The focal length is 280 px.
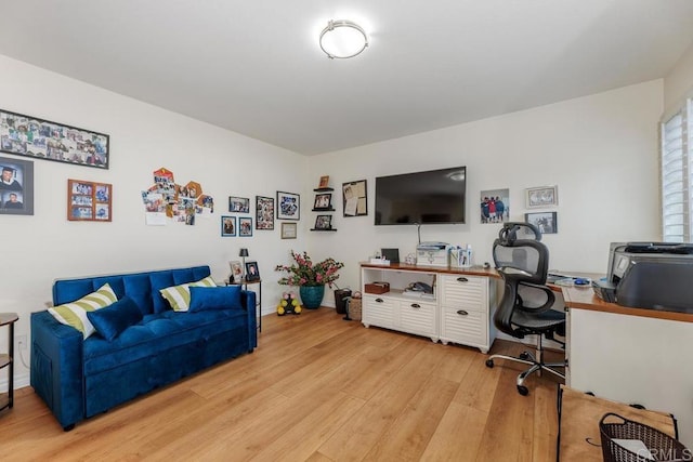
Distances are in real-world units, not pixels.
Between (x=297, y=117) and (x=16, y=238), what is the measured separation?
2.63m

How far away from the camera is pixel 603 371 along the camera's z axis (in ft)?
5.15

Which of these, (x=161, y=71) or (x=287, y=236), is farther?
(x=287, y=236)

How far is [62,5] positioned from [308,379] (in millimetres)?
2942

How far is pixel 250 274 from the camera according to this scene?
12.2 ft

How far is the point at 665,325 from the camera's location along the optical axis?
1.41 meters

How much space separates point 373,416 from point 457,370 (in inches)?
38.8

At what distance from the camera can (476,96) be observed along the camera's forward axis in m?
2.79

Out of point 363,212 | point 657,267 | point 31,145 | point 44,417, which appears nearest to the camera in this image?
point 657,267

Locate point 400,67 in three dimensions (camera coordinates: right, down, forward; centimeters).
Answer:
(43, -132, 230)

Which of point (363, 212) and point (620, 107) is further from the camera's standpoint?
point (363, 212)

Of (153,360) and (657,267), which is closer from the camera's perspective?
(657,267)

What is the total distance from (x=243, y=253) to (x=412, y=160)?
8.26 feet

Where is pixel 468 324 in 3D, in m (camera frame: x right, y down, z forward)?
(1.24, 0.95, 2.90)

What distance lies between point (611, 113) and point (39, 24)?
4.52 m

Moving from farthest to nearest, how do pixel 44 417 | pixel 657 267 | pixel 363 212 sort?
pixel 363 212 → pixel 44 417 → pixel 657 267

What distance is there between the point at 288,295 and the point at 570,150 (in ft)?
12.5

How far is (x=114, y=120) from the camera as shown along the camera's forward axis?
270cm

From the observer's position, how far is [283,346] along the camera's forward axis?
2977mm

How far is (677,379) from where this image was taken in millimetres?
1391

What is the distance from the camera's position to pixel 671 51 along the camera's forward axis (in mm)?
2098

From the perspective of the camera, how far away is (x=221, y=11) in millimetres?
1708

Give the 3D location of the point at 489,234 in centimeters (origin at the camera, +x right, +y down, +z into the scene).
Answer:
(165, 4, 326)
